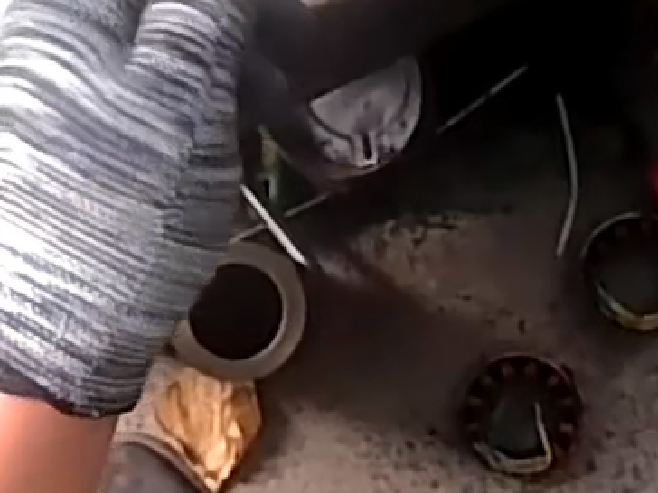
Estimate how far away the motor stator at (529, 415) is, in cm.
80.0
